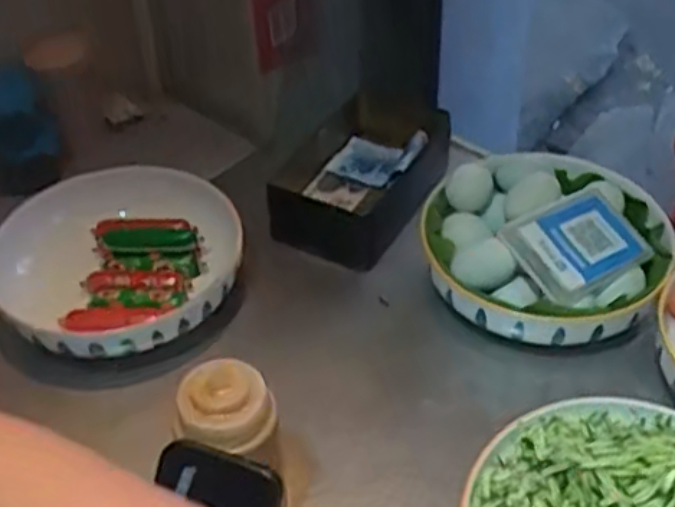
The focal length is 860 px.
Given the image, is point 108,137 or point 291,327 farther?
point 108,137

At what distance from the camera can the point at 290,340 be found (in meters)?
0.76

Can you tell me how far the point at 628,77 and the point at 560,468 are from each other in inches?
81.56

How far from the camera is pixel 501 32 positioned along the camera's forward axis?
53.76 inches

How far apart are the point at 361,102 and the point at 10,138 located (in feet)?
1.26

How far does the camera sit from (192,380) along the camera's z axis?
0.54m

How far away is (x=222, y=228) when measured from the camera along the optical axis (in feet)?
2.75

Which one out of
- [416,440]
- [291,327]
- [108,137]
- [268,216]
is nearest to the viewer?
[416,440]

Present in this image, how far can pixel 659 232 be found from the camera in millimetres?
790

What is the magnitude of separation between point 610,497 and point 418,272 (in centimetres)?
29.5

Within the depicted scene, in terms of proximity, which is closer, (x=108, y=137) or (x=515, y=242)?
(x=515, y=242)

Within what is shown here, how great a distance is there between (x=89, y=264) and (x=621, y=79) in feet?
6.51

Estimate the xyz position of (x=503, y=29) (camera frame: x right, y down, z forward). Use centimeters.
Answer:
(26.5, -35.8, 137.3)

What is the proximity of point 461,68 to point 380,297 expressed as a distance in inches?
22.89

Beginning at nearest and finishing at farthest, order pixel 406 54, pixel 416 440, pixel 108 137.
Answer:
pixel 416 440 → pixel 108 137 → pixel 406 54

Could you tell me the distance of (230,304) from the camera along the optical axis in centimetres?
76.4

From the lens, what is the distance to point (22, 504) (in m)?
0.30

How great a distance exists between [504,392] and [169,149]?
20.85 inches

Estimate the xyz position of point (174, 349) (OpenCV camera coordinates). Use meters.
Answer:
(-0.139, 0.082, 0.743)

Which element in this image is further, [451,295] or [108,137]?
[108,137]

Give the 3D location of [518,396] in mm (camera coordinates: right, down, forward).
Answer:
(154, 121, 727)

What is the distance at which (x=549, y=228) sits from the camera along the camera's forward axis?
746 mm

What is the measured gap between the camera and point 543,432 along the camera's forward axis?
62.3cm
